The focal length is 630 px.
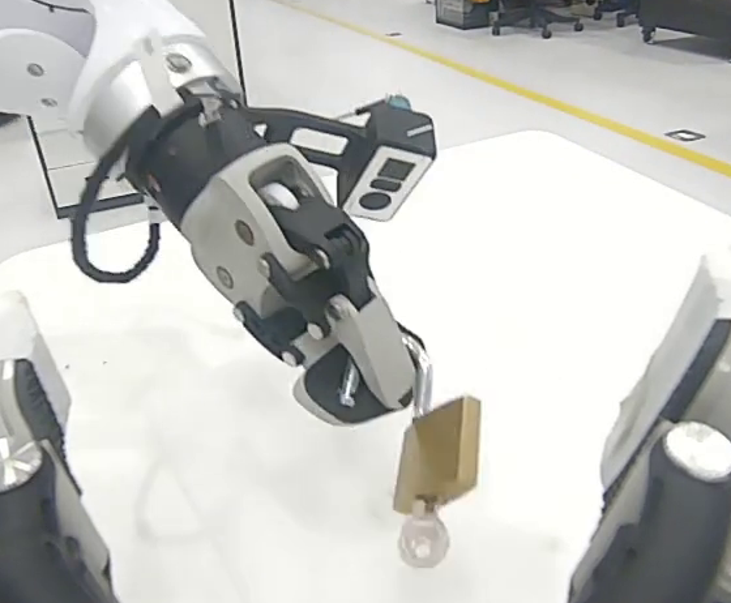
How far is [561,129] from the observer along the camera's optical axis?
259.7cm

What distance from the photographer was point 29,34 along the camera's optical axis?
244mm

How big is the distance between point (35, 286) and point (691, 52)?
3.92 meters

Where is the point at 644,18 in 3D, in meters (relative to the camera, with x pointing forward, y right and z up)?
(3.588, 1.644, 1.655)

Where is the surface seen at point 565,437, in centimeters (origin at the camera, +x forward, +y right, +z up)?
(34.4, 10.8, -7.1)

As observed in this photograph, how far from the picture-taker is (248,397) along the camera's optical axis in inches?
15.21

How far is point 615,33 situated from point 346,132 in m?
4.38

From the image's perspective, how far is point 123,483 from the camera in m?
0.34

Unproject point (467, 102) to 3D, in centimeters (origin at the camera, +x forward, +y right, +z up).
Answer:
(298.2, 51.4, 97.2)

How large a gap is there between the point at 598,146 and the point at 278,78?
188.4 centimetres

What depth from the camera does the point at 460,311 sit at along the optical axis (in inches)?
17.46

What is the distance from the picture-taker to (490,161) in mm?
657

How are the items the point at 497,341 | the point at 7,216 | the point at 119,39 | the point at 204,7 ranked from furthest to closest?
the point at 7,216 > the point at 204,7 > the point at 497,341 > the point at 119,39

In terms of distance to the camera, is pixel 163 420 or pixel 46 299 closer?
pixel 163 420

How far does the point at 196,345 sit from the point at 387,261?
167 millimetres

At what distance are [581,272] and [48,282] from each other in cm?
43.9

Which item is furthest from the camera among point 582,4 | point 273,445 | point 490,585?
point 582,4

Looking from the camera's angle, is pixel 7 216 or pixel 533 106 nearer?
pixel 7 216

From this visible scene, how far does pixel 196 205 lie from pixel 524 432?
0.21 meters

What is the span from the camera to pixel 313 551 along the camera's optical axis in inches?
11.66

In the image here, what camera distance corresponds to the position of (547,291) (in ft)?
1.50

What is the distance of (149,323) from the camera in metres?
0.46

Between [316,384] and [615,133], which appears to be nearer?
[316,384]
